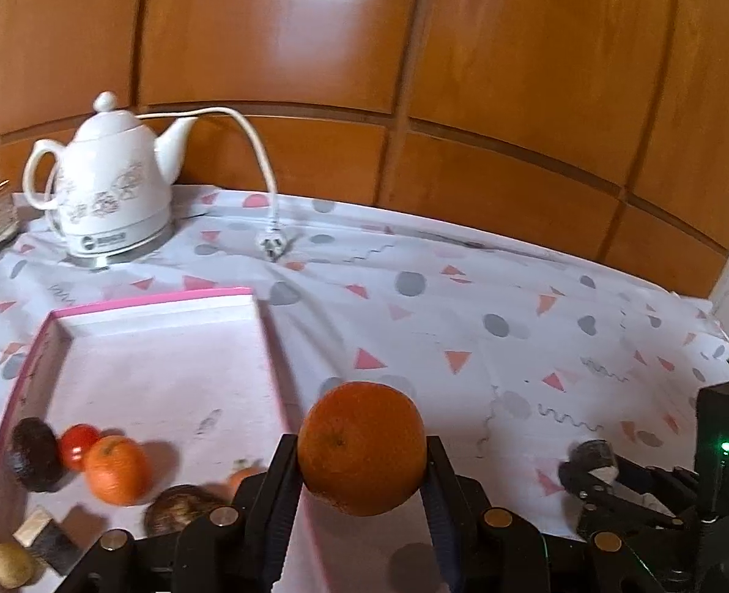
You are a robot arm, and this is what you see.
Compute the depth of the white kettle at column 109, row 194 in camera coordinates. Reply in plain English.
Looks like 32.2 centimeters.

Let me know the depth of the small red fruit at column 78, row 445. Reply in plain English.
15.3 centimeters.

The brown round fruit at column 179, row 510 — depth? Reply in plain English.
13.6 centimeters from the camera.

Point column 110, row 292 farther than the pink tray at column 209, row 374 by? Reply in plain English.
The gap is 6.5 centimeters.

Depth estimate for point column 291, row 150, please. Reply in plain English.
Roughly 48.1 centimeters.

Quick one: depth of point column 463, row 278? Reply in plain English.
43.4 centimeters or so.

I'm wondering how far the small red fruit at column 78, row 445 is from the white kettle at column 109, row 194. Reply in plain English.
Just about 28.0 centimeters.

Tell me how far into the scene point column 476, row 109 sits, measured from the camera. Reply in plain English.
44.7 centimeters or so.

